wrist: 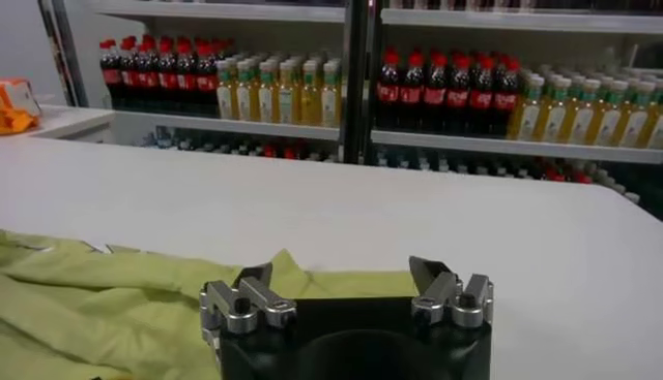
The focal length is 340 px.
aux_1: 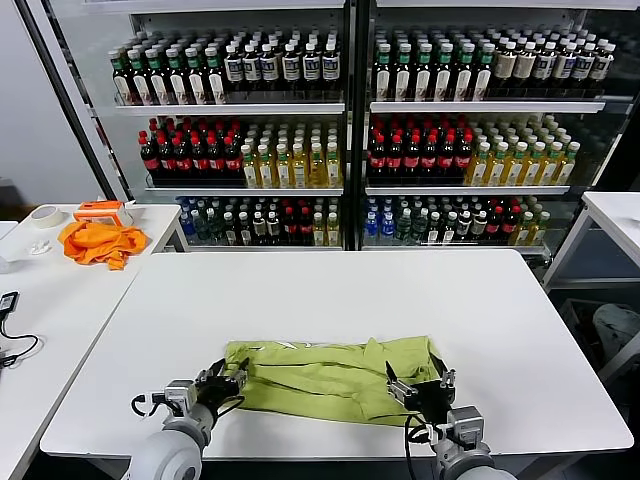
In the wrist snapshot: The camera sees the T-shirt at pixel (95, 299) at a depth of 31.5 cm.
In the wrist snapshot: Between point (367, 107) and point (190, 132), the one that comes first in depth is point (367, 107).
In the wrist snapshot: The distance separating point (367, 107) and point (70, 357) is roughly 90.2 cm.
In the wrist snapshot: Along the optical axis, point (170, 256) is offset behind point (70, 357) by 11.3 cm.
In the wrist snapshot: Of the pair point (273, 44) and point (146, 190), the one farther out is point (273, 44).
